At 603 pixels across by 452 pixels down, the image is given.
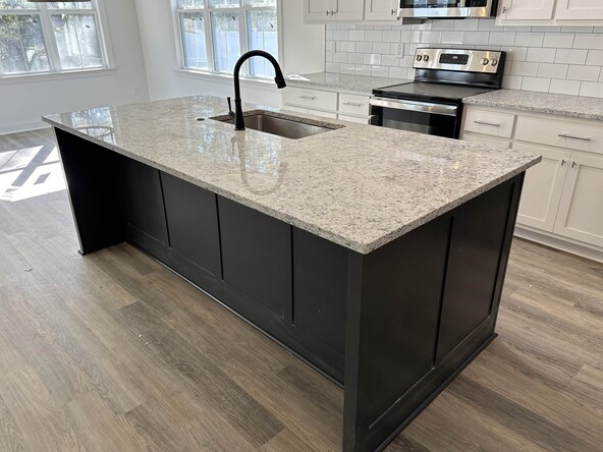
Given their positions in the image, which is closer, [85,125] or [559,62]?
[85,125]

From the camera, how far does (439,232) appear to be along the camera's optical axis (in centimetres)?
152

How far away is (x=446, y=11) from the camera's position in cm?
320

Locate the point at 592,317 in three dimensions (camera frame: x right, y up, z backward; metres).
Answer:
(1.49, -0.47, -2.36)

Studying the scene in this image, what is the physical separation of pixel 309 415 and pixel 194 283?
114 centimetres

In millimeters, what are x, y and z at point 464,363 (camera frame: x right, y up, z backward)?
(720, -608, -2025)

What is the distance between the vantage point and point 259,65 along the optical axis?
5457 mm

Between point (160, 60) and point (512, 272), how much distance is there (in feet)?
20.0

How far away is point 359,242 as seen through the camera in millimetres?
1126

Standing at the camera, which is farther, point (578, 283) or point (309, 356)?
point (578, 283)

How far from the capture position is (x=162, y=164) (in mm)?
1776

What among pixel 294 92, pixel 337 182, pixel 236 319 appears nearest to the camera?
pixel 337 182

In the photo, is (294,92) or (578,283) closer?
(578,283)

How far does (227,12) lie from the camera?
550cm

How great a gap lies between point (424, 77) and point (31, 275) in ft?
10.6

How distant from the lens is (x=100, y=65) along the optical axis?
6.98 metres

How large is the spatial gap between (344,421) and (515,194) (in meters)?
1.13

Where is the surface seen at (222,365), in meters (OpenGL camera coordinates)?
(-0.35, -0.63, -2.04)

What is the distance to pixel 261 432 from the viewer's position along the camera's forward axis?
5.58 feet

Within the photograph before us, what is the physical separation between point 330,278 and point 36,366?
142cm

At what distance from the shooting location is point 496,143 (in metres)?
2.99

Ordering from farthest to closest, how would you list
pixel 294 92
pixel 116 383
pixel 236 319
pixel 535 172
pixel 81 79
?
pixel 81 79 > pixel 294 92 > pixel 535 172 > pixel 236 319 > pixel 116 383

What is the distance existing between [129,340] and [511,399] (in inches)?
68.1
